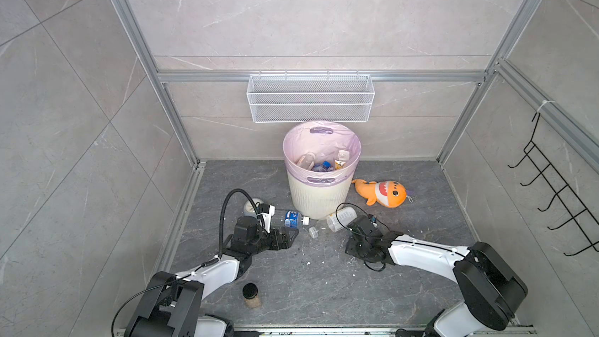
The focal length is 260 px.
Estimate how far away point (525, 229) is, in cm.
81.6
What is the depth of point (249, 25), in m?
0.81
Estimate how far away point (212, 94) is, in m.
1.01
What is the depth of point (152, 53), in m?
0.88
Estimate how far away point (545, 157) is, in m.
0.74
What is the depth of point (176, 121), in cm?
105.4
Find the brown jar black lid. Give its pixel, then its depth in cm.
(250, 292), 75.8 cm
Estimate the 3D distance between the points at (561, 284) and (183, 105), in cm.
136.4
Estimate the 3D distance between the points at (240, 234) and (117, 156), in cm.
44.2
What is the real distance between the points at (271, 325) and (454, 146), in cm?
105.5
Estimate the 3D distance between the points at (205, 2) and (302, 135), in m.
0.50
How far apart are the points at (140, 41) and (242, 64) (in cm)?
31.9
